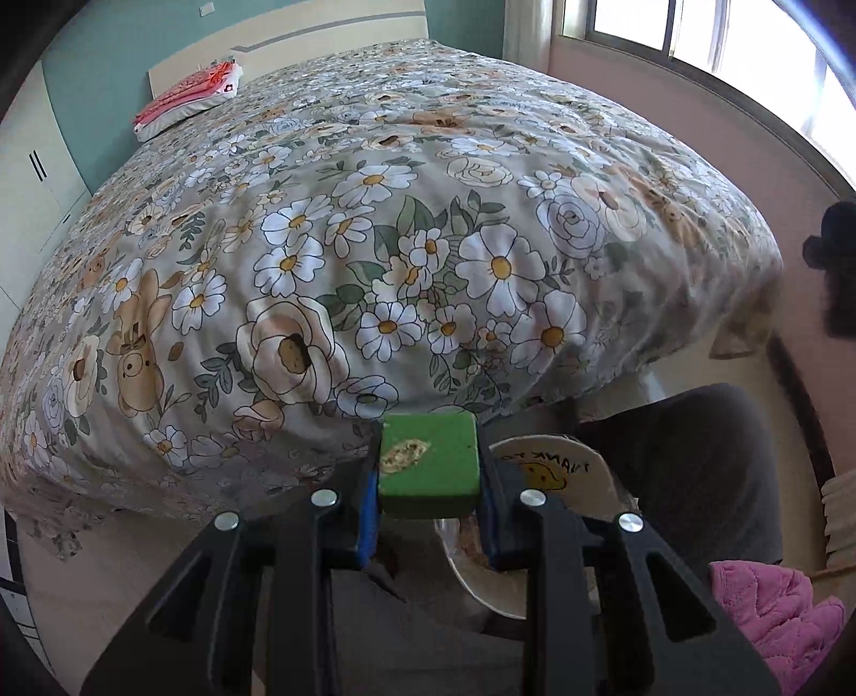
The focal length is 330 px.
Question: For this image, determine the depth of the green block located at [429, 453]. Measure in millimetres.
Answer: 95 millimetres

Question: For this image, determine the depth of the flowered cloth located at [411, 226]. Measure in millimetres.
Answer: 252 millimetres

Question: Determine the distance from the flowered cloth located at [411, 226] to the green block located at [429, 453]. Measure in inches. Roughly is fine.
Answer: 8 inches

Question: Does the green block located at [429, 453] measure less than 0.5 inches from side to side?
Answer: no

